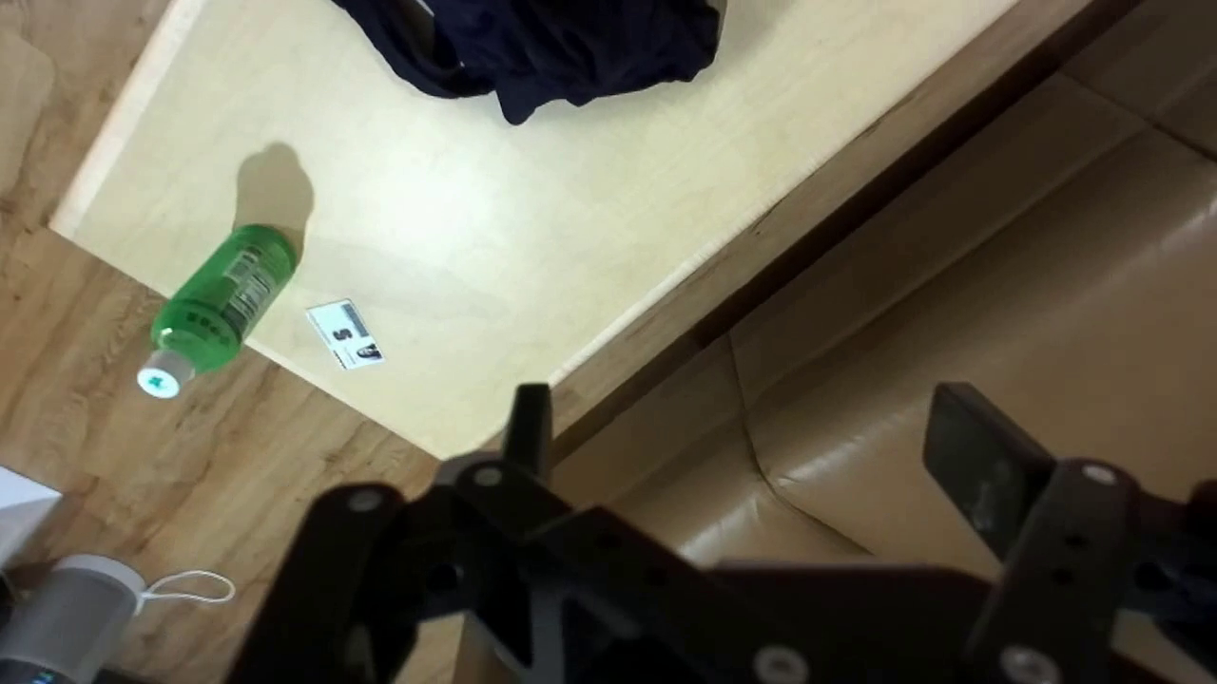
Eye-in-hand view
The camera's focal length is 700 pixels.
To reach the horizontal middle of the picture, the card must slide right.
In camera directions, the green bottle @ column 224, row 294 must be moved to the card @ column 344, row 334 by 35 mm right, 32 mm down and 176 mm forward.
